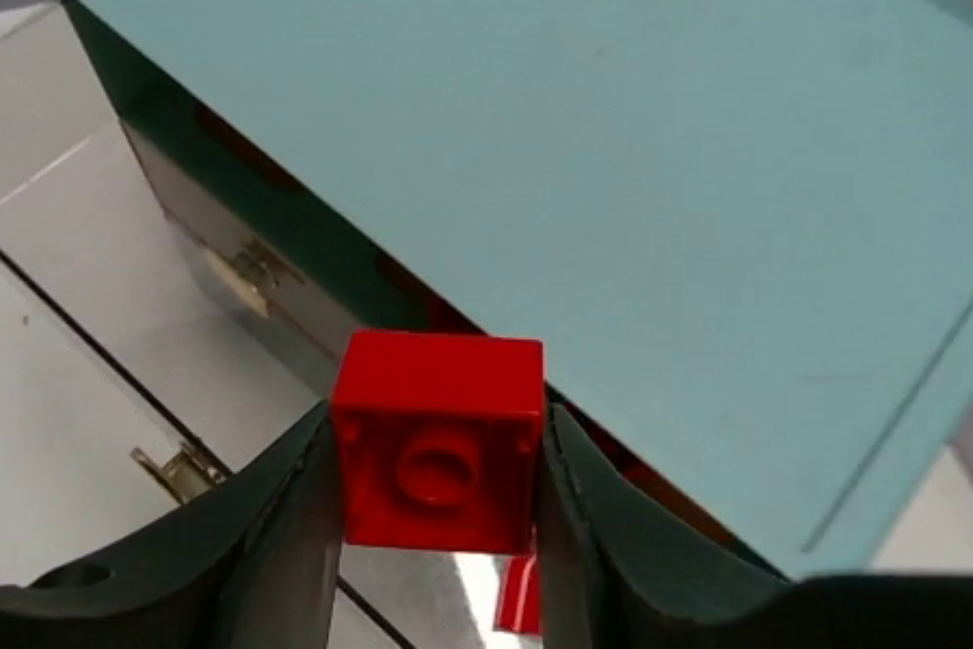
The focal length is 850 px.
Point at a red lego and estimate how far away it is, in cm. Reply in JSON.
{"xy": [437, 414], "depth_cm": 12.8}
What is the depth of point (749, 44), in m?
0.306
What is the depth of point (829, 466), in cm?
23.7
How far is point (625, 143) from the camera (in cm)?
28.2
